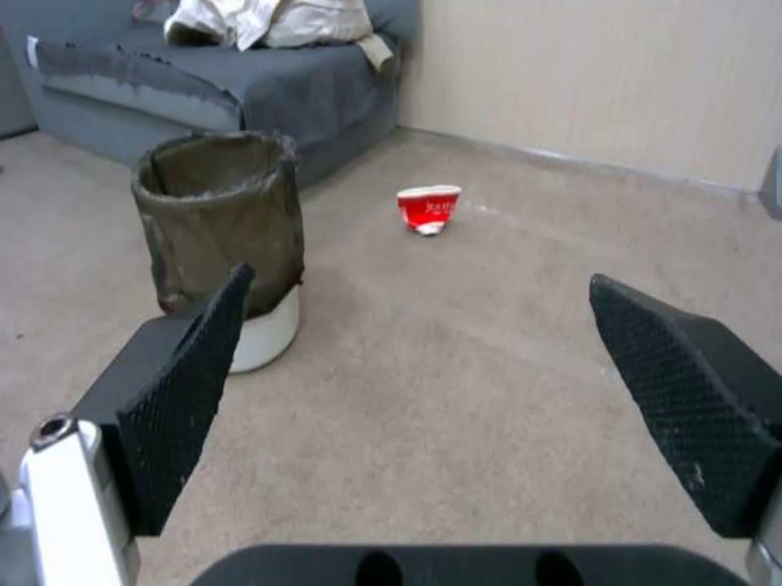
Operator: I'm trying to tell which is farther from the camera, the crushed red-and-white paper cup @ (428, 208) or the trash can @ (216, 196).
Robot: the crushed red-and-white paper cup
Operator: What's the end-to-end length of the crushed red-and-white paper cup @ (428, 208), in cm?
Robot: 13.6 centimeters
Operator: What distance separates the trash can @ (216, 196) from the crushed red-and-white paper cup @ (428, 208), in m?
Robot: 0.585 meters
